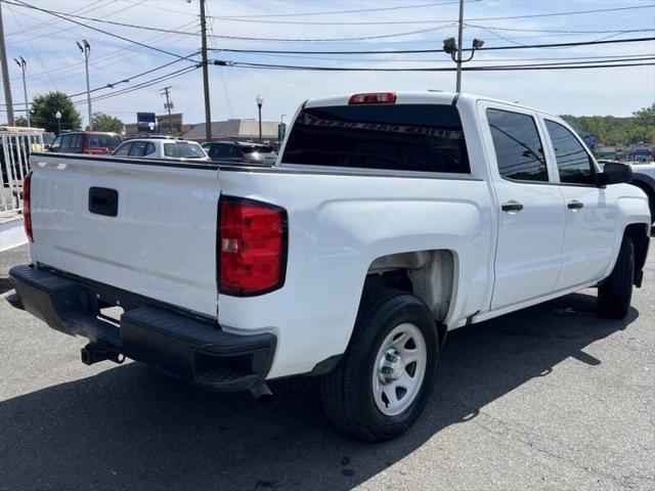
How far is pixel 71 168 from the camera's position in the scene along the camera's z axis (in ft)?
10.9

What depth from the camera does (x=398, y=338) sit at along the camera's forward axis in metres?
3.33

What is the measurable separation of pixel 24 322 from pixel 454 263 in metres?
4.12

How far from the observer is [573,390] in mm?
4152

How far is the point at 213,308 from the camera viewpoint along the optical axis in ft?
8.59

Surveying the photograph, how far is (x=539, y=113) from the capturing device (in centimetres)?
465

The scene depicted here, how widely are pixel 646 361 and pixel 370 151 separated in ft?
9.41

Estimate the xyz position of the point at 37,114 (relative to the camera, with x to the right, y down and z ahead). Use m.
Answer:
(-34.81, -15.78, 69.44)

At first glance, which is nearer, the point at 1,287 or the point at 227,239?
the point at 227,239

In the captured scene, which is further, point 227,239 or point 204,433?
point 204,433

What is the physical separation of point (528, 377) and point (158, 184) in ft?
10.2

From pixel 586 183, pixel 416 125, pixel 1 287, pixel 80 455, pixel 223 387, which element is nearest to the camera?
pixel 223 387

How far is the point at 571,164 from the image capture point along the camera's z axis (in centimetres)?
486

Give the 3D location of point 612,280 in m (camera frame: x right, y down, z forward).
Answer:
(2.83, 0.35, 5.74)

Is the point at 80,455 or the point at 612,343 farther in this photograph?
the point at 612,343

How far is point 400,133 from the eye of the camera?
4223 mm

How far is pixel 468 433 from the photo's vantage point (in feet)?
11.5

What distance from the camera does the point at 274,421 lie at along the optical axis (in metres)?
3.56

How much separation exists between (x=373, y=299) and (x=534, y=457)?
4.17ft

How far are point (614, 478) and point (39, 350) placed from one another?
13.7 feet

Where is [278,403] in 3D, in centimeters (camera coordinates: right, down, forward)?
(-32, 104, 382)

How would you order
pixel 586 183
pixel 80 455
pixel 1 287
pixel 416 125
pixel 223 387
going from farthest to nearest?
pixel 1 287 → pixel 586 183 → pixel 416 125 → pixel 80 455 → pixel 223 387

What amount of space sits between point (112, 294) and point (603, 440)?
2.97 metres
